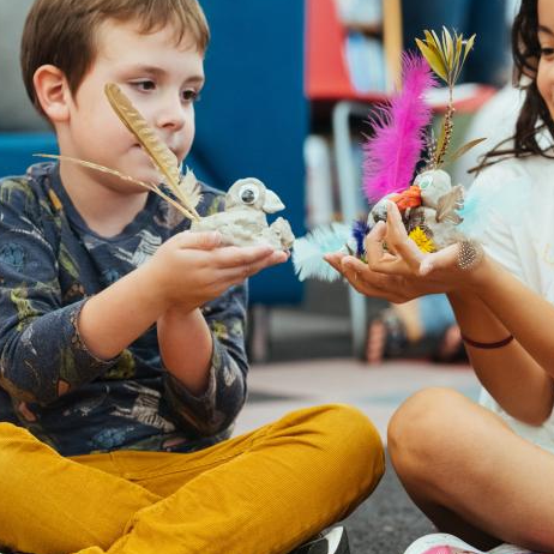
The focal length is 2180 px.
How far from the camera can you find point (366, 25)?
27.5 feet

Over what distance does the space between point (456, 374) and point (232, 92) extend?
0.80m

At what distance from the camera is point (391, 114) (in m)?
1.98

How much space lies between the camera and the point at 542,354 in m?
1.95

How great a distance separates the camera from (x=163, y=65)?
211 cm

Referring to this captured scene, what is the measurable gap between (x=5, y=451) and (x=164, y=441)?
25cm

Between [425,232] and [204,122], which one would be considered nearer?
[425,232]

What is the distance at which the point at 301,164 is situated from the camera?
452cm

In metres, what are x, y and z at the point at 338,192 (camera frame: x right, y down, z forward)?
(0.23, -0.31, 8.07)

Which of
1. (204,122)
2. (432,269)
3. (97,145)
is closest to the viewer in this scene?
(432,269)

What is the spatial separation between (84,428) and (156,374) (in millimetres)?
97

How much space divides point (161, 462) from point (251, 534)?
233 millimetres

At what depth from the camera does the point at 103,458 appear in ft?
6.85

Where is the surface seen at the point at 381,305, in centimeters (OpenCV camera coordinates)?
(32, 9, 675)

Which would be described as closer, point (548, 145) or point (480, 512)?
point (480, 512)

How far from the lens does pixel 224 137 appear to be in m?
4.45

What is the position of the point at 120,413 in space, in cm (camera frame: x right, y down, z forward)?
(-15, 13, 213)

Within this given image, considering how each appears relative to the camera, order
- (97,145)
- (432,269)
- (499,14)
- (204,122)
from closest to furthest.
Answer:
(432,269) → (97,145) → (204,122) → (499,14)

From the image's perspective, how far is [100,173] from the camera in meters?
2.18

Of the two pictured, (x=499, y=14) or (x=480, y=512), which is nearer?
(x=480, y=512)

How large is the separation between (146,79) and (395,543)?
67 cm

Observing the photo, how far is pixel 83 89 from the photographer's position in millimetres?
2158

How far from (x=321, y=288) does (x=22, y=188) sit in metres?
5.43
